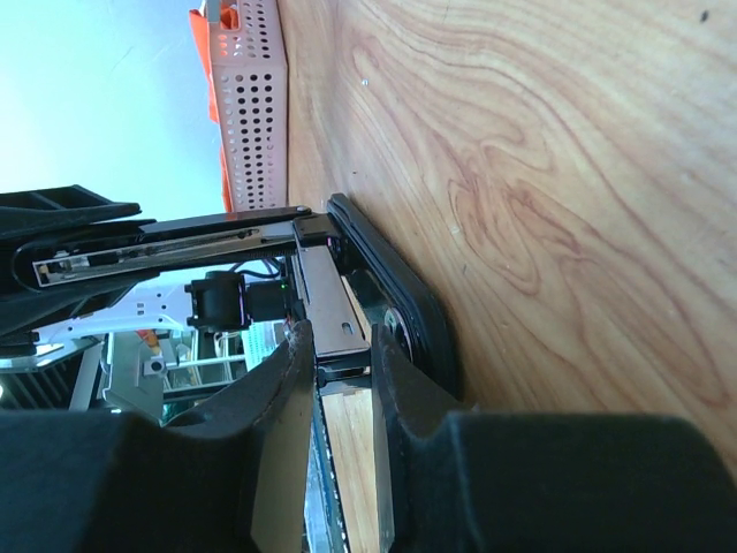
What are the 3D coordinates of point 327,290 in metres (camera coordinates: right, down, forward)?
(-0.015, 0.007, 0.181)

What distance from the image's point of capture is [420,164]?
142 millimetres

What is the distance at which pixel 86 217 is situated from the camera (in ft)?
0.751

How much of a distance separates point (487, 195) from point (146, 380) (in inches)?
48.91

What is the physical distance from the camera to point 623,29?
0.062 meters

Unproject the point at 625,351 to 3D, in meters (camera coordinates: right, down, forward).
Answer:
(0.039, 0.012, 0.067)

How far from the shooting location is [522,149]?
88mm

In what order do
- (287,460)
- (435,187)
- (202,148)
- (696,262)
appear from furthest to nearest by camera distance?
(202,148) > (435,187) > (287,460) > (696,262)

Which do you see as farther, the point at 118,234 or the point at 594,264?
the point at 118,234

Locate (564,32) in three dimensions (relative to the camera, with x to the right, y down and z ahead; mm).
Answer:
(33, -40, 73)

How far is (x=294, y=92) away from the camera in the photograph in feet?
1.575

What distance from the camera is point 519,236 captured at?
92 mm

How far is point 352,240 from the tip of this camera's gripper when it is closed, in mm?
60

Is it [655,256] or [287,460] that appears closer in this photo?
[655,256]

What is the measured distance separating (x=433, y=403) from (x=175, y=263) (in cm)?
19.0

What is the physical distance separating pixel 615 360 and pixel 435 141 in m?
0.081

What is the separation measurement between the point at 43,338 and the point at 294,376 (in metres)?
0.613

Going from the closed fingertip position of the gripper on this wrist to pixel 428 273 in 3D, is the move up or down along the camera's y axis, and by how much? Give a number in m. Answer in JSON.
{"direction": "up", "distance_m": 0.020}

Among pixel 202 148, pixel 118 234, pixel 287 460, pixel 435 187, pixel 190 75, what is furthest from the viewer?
pixel 202 148

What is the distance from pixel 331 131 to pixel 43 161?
726 millimetres

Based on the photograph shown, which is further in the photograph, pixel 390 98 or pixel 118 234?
pixel 118 234

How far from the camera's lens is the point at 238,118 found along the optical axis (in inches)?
21.42

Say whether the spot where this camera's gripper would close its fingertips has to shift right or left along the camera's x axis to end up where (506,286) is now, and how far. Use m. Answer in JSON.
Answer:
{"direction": "right", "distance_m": 0.037}

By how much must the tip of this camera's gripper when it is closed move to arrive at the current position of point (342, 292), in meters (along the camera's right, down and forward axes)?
(-0.003, -0.012, 0.031)

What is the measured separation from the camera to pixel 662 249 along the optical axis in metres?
0.060

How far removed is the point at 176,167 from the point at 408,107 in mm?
790

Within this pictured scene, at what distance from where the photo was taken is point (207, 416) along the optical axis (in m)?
0.073
